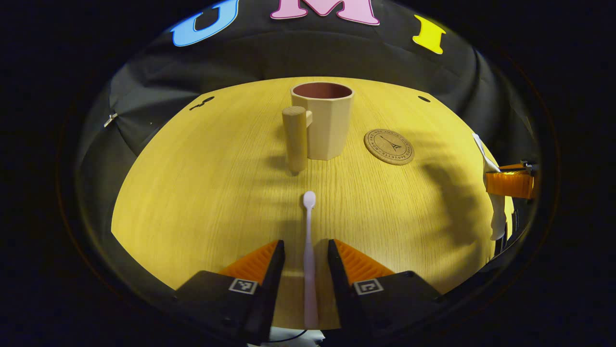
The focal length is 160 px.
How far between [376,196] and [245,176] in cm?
17.6

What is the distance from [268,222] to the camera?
0.164 metres

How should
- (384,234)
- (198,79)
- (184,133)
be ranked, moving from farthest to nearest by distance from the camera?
(198,79) → (184,133) → (384,234)

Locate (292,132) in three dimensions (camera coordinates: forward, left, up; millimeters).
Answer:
(132, 13, 46)

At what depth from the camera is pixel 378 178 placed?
191 millimetres

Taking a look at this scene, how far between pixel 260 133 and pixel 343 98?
17.4 centimetres

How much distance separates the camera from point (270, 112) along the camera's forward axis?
0.302 m

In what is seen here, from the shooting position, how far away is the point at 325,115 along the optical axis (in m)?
0.150

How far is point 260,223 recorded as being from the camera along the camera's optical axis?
164 millimetres

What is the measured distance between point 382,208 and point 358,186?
0.044m

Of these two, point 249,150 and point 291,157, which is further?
point 249,150

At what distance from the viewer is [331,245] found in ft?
0.413

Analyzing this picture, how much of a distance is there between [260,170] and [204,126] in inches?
9.48

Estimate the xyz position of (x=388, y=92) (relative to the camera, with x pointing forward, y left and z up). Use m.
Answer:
(0.381, -0.266, 0.318)

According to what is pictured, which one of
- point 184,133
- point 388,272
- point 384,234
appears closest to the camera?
point 388,272

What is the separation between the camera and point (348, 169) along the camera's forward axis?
0.664 ft

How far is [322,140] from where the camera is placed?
18.4 centimetres

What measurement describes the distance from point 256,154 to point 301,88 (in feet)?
0.425

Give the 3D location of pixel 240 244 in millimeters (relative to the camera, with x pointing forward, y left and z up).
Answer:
(148, 76, -85)

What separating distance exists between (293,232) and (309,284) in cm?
6.6

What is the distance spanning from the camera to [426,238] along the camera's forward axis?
0.133 m

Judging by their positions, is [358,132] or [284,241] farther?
[358,132]

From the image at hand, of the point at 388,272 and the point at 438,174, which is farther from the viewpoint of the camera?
the point at 438,174
